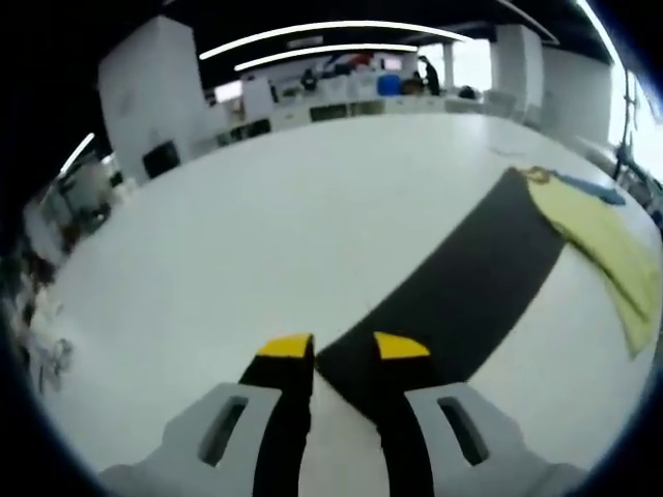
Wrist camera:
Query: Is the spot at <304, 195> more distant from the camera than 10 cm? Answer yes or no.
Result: yes
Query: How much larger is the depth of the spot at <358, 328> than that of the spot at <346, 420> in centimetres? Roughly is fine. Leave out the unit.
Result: 5
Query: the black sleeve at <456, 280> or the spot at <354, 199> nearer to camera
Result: black sleeve at <456, 280>
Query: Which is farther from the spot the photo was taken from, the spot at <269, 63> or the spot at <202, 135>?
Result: spot at <269, 63>
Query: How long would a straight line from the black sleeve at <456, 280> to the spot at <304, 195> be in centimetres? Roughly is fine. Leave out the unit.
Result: 24
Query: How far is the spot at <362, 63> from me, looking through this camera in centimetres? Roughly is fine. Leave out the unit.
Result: 475
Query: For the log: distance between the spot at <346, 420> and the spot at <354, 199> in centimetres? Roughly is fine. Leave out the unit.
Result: 26
